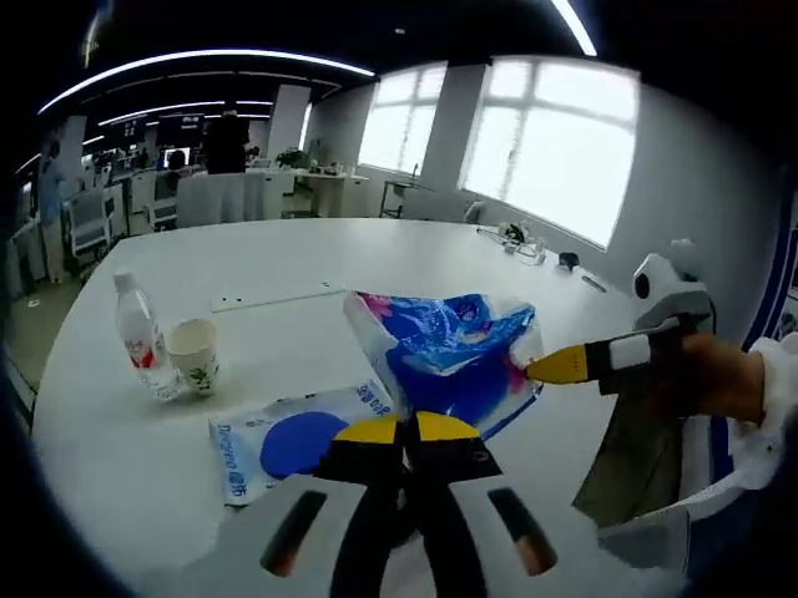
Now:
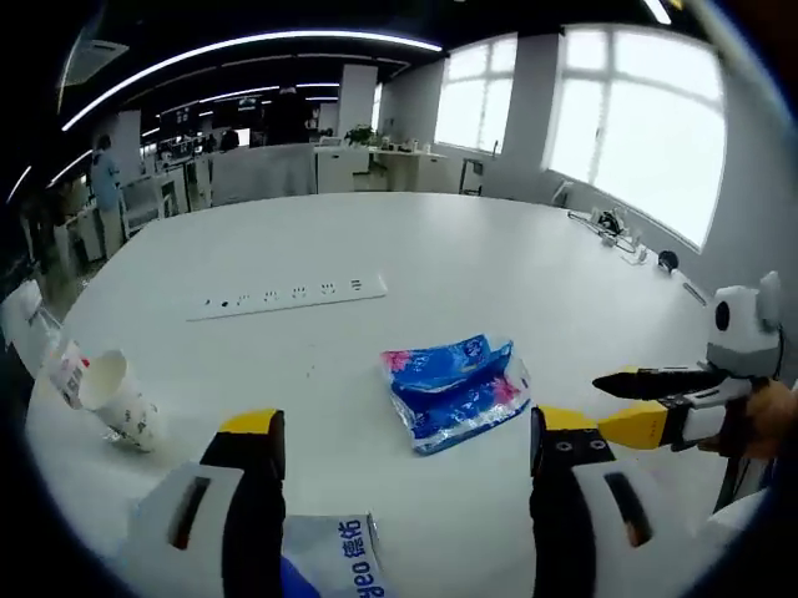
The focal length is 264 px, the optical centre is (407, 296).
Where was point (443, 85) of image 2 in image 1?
[371, 109]
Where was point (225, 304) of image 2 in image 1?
[236, 300]
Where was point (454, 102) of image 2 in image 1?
[379, 126]
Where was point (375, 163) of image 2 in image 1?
[300, 184]
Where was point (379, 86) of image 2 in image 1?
[309, 106]
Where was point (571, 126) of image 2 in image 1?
[487, 149]
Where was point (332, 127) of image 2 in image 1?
[259, 146]
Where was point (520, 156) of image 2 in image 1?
[438, 177]
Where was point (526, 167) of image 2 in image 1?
[443, 187]
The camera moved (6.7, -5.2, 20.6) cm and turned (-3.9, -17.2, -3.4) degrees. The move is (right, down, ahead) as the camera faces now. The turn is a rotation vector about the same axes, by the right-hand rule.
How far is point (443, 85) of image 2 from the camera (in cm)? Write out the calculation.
Match in image 1: (371, 109)
Lens distortion: too large to triangulate
Depth ≈ 325.8 cm
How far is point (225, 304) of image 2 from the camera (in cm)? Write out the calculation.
Match in image 1: (236, 300)
Lens distortion: too large to triangulate
Depth ≈ 30.4 cm
